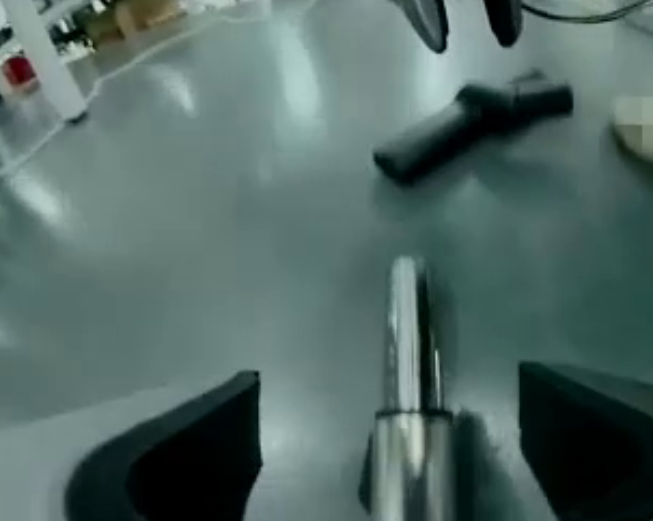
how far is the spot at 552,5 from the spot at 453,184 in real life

My estimate is 797 millimeters.

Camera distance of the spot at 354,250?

Close to 268 millimeters.

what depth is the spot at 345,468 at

About 179 millimeters.

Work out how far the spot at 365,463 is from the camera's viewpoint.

Estimated at 178 millimeters.

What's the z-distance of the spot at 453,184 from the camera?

284 millimeters or so.

